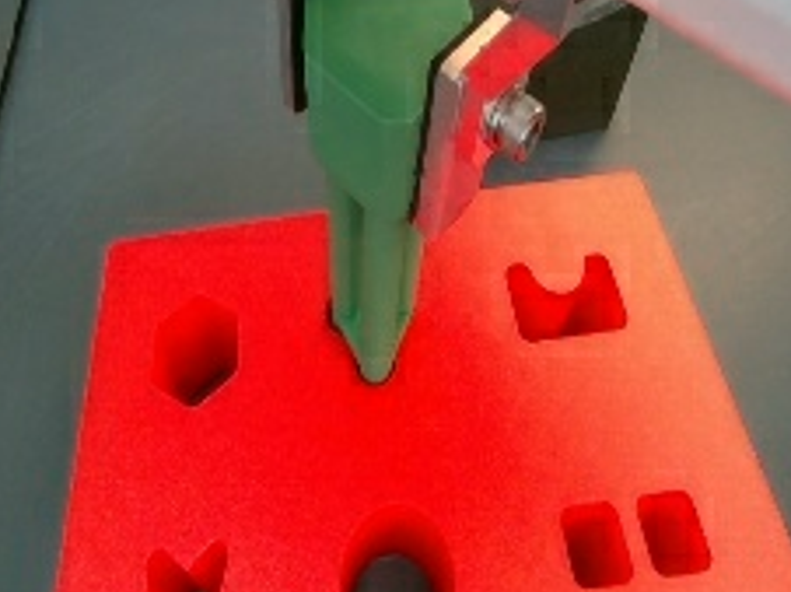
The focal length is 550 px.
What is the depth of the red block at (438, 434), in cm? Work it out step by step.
True span: about 22.8 cm
Edges: (82, 434), (743, 434)
Apparent span = 743 - 82 = 661 px
Depth = focal length * true span / apparent span = 550 * 22.8 / 661 = 19.0 cm
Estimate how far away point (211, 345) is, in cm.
22.9
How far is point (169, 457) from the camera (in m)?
0.190
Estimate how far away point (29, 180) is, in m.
0.323
